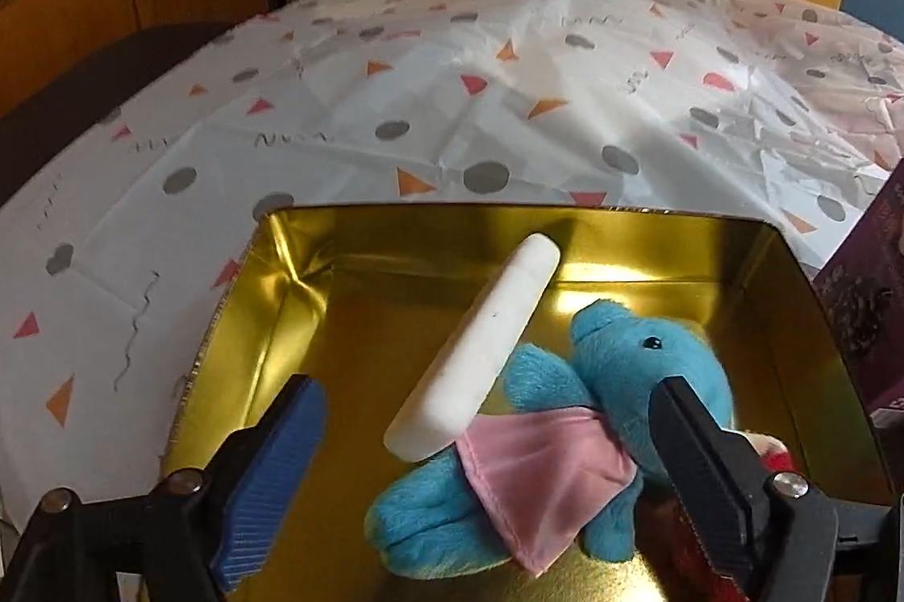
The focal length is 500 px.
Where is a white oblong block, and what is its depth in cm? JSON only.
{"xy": [482, 349], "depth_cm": 17.0}
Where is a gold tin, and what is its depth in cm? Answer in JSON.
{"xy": [343, 294], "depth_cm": 26.5}
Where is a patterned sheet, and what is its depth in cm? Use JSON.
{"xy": [489, 84], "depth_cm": 42.0}
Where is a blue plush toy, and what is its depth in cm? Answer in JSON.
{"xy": [635, 359], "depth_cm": 16.2}
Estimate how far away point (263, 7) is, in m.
1.033
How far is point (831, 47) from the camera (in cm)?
60.4
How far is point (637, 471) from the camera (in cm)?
16.4
